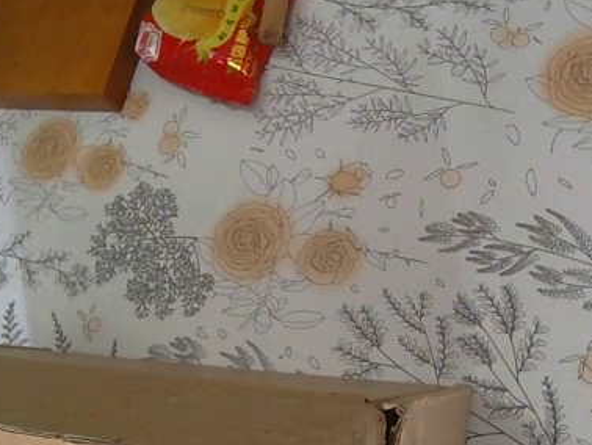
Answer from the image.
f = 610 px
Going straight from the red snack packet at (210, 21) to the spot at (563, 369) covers 241 mm.
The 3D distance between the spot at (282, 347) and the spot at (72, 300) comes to 121 mm.
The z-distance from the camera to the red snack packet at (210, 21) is 330 mm.
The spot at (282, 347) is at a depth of 271 mm.
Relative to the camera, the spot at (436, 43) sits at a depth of 303 mm.
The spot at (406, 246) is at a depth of 269 mm.
